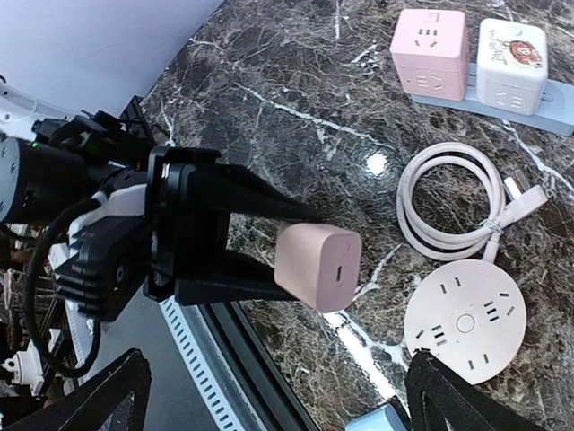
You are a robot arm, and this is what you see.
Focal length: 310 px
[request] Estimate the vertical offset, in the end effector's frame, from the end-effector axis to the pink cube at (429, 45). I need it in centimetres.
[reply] up: 12.4
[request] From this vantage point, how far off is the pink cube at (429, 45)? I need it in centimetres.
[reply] 19.8
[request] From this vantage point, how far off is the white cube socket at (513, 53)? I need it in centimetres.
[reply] 15.8
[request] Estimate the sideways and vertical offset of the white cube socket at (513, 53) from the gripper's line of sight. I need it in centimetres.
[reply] right: 17.2; up: 12.7
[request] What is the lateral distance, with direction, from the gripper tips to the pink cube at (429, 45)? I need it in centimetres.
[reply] right: 11.8
